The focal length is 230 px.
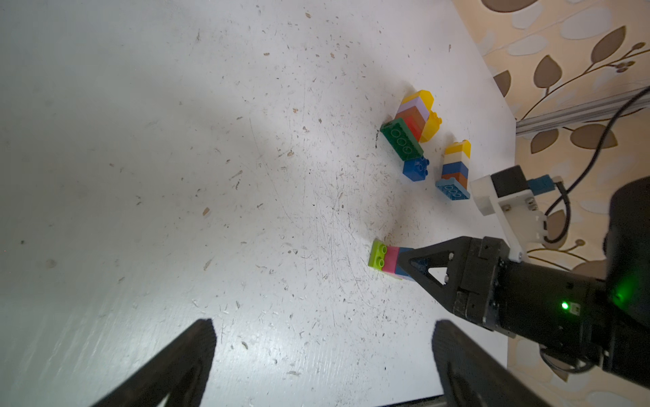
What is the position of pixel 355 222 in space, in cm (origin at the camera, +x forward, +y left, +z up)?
(27.8, -3.8, -2.1)

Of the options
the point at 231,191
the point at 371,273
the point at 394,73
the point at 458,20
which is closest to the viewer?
the point at 231,191

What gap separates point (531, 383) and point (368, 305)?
634 mm

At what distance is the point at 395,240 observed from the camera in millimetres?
322

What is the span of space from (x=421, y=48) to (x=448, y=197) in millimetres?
252

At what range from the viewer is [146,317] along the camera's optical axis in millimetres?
155

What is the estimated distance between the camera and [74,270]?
136 mm

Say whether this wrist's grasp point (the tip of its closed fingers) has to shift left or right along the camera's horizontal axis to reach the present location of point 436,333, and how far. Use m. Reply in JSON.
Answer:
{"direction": "right", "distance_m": 0.046}

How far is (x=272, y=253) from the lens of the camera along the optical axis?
0.21 meters

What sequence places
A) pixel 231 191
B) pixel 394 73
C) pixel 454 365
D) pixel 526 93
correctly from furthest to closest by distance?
pixel 526 93, pixel 394 73, pixel 231 191, pixel 454 365

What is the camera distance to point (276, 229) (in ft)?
0.71

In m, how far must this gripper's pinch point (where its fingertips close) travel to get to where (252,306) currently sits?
0.12

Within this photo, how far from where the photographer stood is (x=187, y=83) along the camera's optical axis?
17.7 cm

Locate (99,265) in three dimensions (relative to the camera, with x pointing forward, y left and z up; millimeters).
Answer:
(143, 141, -36)

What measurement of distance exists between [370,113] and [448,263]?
0.20 meters

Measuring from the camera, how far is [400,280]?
0.33m

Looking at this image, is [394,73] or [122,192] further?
[394,73]

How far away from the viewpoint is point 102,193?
145 millimetres

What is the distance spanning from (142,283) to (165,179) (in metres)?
0.07

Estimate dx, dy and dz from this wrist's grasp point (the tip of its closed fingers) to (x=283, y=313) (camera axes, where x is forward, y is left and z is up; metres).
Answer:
(0.120, 0.038, -0.047)

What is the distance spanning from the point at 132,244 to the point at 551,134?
1.04m

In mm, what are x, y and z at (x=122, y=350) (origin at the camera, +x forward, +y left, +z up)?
(147, 131, -89)

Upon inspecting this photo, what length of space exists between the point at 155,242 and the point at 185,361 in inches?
4.48

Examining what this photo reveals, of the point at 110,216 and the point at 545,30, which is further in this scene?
the point at 545,30

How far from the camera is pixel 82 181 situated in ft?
0.46

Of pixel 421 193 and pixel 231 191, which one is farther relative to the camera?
pixel 421 193

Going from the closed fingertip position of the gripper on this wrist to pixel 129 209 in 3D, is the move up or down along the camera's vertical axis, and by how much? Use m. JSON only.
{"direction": "up", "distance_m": 0.047}
